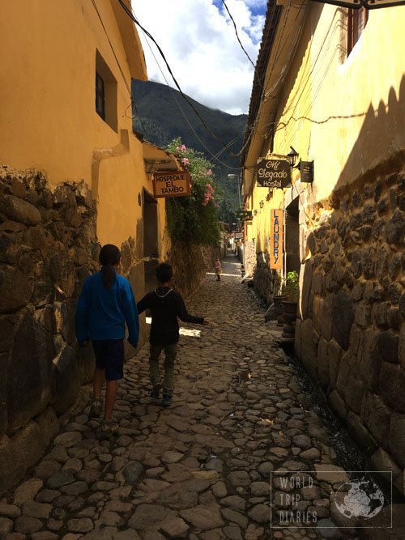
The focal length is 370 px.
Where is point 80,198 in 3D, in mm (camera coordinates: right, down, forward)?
(-1251, -731, 3783)

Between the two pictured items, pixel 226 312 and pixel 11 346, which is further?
pixel 226 312

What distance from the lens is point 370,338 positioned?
2.86 metres

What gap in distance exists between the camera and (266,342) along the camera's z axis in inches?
261

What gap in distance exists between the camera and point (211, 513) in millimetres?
2227

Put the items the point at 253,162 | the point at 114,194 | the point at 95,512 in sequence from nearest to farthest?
the point at 95,512
the point at 114,194
the point at 253,162

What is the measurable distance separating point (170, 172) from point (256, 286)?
7.88 m

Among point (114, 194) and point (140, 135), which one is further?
point (140, 135)

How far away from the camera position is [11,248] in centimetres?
246

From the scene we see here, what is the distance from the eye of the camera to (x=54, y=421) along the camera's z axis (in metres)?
3.04

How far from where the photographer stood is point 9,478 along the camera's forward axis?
2.32 meters

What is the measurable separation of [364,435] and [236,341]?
4047mm

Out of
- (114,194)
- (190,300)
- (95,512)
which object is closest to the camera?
(95,512)

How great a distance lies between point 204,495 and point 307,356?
2.77m

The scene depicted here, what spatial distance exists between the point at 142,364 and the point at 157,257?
3.25 meters

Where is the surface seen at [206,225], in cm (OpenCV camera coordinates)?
(12, -144, 1193)

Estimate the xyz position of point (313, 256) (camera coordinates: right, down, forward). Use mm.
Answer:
(1485, -185, 4953)

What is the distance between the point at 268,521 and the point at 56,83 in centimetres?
366

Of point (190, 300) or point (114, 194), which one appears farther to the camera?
point (190, 300)

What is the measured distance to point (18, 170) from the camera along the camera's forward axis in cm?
259

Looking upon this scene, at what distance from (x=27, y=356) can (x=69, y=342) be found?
0.78m

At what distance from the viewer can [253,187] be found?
55.8ft

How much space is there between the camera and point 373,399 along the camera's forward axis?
272 cm
